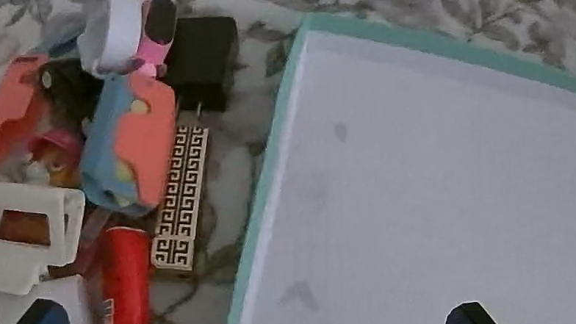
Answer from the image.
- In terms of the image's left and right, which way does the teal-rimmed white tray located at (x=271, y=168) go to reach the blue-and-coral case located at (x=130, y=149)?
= left
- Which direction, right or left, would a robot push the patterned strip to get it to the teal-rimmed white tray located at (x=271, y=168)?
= right
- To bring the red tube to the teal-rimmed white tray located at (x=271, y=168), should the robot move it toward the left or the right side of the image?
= right
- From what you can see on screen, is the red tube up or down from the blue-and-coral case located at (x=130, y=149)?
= down
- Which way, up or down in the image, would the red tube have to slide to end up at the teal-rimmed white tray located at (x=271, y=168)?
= up
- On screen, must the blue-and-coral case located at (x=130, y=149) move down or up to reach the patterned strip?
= down
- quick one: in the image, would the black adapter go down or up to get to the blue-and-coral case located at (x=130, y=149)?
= down
